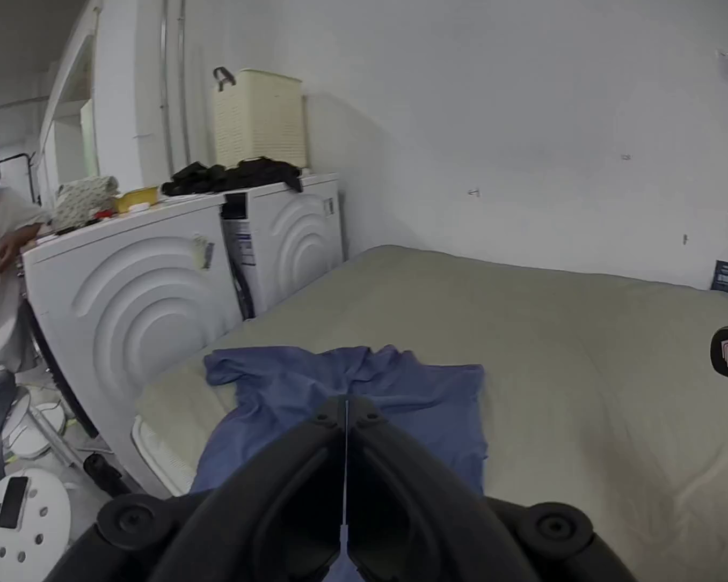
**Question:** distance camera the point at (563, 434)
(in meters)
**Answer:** 0.390 m

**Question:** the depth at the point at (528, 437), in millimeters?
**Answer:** 402 mm

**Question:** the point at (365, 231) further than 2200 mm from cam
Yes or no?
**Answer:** No

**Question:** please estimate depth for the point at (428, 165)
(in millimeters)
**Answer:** 1218 mm

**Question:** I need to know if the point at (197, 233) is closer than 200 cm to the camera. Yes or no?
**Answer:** Yes

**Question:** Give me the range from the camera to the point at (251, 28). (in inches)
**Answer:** 50.4 in

